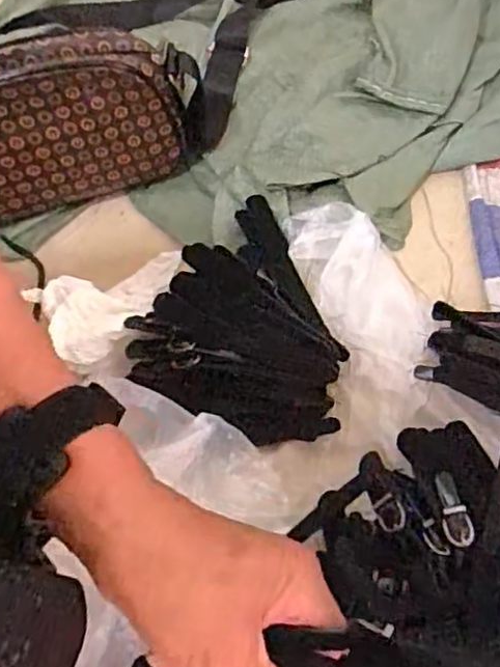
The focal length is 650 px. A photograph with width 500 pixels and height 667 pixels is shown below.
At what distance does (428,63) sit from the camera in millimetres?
623

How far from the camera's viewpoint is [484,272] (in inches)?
19.97

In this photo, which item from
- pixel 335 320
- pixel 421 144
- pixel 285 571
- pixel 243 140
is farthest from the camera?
pixel 243 140

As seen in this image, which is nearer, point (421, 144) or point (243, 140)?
point (421, 144)

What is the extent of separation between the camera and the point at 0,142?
52.4 cm

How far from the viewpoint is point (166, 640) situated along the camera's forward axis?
0.865 feet

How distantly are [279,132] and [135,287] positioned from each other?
0.641 ft

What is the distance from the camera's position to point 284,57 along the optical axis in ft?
1.989

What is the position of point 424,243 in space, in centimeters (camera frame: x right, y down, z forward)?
(14.7, -7.6, 53.1)

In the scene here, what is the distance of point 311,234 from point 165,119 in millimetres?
160

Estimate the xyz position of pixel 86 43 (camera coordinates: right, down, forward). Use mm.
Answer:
(-128, -227, 497)

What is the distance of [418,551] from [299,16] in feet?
1.695

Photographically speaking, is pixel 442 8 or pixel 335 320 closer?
pixel 335 320

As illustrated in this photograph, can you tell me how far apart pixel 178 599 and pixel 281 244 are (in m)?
0.308

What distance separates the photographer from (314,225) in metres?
0.521

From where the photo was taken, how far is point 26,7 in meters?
0.651

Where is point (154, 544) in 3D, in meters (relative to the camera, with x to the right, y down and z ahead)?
(-0.035, 0.078, 0.270)

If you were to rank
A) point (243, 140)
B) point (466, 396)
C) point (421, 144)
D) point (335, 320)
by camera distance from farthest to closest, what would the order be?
point (243, 140) → point (421, 144) → point (335, 320) → point (466, 396)

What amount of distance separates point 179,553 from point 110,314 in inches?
11.34

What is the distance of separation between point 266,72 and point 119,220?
204mm

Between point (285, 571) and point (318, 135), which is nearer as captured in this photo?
point (285, 571)

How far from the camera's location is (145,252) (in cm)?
56.4

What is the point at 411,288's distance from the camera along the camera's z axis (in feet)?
1.604
